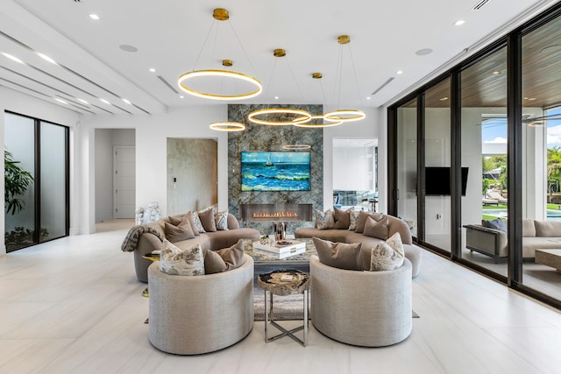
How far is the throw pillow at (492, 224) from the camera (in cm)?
445.7
